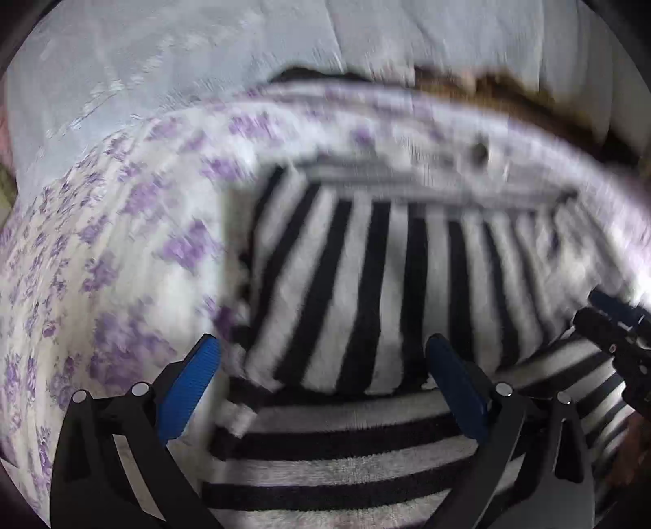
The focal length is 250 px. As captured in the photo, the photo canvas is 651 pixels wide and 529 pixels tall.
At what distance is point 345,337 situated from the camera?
12.0cm

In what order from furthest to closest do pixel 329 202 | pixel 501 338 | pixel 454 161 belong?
pixel 454 161, pixel 329 202, pixel 501 338

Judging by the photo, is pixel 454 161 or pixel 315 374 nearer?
pixel 315 374

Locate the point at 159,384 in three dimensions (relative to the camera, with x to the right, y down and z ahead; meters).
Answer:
(-0.058, 0.042, 0.069)

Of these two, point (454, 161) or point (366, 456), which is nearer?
point (366, 456)

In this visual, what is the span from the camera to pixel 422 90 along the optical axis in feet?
1.255

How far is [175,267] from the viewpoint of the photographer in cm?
15.2

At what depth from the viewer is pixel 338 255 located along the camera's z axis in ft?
0.504

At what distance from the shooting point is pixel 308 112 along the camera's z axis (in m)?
0.288

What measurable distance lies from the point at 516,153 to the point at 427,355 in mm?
304

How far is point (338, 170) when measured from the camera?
0.217m

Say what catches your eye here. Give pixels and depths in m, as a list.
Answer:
- striped cloth (346, 440): 0.092 m
- black-and-white striped garment (366, 285): 0.139 m

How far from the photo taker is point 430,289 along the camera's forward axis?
0.447 feet

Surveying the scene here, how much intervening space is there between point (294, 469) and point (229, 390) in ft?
0.168

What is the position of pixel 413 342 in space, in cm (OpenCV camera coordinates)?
(4.6, 3.7, 11.7)

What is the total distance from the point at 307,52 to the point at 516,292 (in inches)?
20.30

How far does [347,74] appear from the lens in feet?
1.290

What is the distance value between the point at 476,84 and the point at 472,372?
598mm
